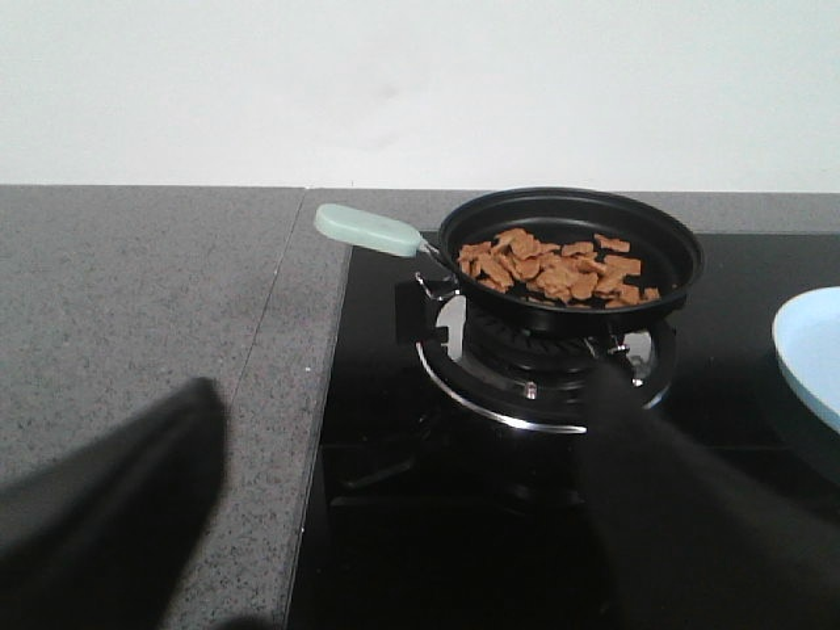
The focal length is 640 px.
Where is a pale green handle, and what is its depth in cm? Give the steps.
Location: (345, 223)
Endpoints: (315, 216), (423, 244)
Size in the image = √((423 - 315)² + (244 - 216)²) = 112 px
True size ≈ 6.7 cm
Depth = focal length · true size / size in the image = 640 · 6.7 / 112 = 38.3 cm
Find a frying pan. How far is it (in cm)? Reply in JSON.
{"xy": [561, 215], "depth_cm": 48.5}
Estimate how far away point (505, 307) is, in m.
0.363
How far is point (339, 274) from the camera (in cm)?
55.1
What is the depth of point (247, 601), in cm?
30.6
